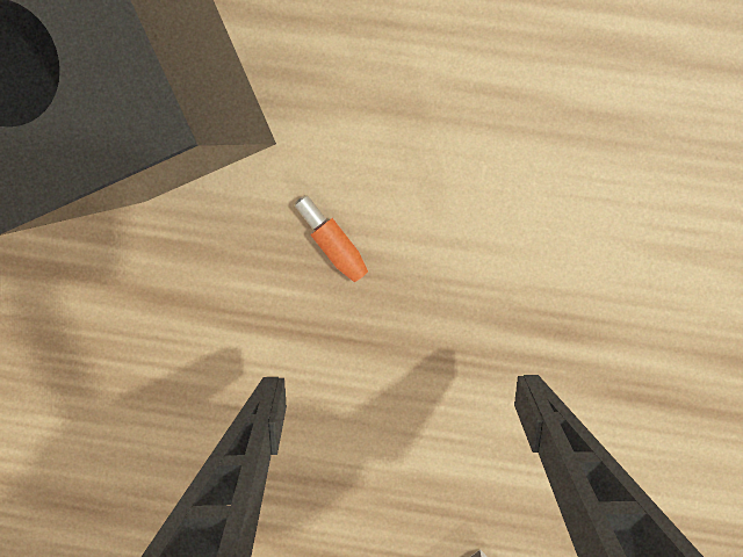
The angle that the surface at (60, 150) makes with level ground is 0°.
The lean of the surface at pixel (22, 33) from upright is 0°.
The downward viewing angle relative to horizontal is 77°.
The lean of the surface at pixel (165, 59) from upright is 0°.
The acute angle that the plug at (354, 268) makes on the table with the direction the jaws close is 52°.
